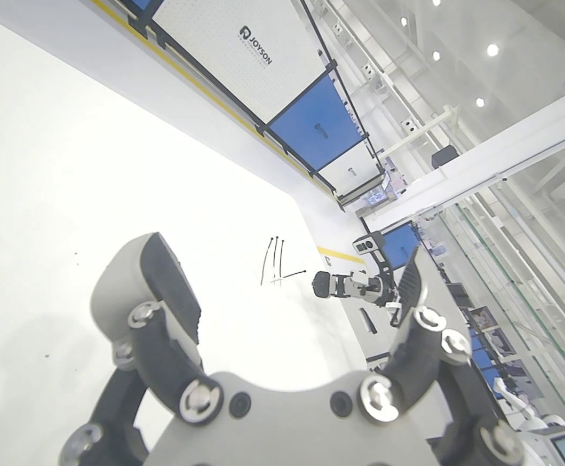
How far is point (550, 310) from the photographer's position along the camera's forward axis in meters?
3.338

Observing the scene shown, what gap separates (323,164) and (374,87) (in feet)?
10.004

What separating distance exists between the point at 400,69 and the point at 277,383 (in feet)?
19.299

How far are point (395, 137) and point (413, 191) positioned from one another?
2008 mm

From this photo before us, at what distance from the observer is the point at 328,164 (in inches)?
103.86

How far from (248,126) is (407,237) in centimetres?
242.0

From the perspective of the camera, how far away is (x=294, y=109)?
217.8 cm

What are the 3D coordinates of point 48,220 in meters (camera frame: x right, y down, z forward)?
(-0.226, -0.012, 0.237)

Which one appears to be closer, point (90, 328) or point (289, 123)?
point (90, 328)

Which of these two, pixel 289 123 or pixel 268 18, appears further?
pixel 289 123

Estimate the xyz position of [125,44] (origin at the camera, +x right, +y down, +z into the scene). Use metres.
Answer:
(-0.972, -1.168, 1.496)

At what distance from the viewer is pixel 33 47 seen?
0.304m

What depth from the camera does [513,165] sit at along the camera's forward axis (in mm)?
2109

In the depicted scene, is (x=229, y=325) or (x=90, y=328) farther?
(x=229, y=325)

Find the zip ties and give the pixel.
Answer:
(274, 262)

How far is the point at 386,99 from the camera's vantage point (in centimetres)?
447.3

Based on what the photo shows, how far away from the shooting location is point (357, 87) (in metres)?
4.620

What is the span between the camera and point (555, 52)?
2039 millimetres
